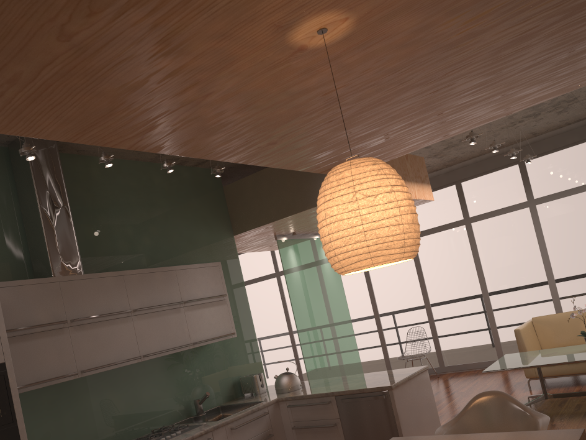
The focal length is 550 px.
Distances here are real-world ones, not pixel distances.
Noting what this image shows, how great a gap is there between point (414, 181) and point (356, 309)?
419 cm

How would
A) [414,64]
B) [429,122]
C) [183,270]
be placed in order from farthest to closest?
[183,270] > [429,122] > [414,64]

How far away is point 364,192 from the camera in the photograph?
2121 mm

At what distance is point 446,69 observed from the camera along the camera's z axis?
10.5 feet

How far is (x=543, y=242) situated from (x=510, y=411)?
5.66 metres

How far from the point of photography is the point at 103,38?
2102mm

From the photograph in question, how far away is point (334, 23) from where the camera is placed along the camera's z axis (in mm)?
2396

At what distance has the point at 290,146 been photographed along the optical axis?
13.0ft

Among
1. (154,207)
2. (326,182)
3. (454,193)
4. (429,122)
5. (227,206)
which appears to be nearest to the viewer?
(326,182)

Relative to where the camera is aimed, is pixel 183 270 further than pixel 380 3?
Yes

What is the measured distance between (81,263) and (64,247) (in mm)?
175

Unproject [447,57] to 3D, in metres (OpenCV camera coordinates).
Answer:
(0.82, -0.86, 3.03)

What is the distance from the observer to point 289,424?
4867 millimetres

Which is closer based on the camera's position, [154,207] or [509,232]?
[154,207]

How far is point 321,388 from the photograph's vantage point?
16.1 ft

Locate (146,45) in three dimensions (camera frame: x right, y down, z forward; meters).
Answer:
(-0.57, -0.67, 2.21)

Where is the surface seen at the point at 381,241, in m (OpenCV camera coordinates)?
(0.34, 0.08, 2.08)

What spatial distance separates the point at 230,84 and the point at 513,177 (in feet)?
23.1

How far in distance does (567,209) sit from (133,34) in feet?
25.3

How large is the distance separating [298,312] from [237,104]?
422 centimetres

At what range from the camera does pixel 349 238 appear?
211cm

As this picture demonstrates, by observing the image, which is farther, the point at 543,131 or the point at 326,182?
the point at 543,131

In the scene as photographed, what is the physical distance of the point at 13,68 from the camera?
7.05 feet
